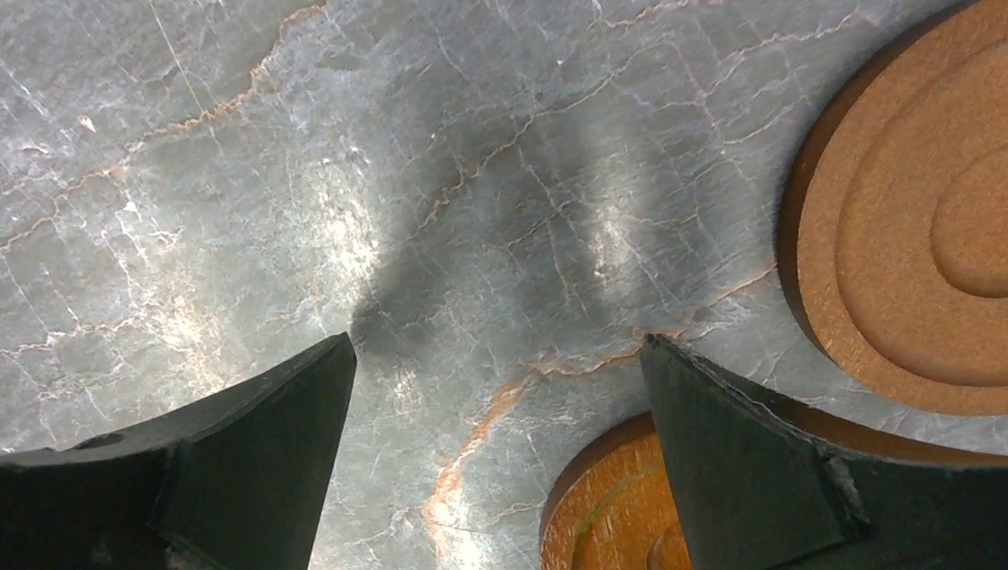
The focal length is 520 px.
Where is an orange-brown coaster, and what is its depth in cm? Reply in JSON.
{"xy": [894, 210], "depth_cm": 12.8}
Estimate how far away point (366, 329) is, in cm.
15.6
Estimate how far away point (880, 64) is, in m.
0.120
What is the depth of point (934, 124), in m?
0.121
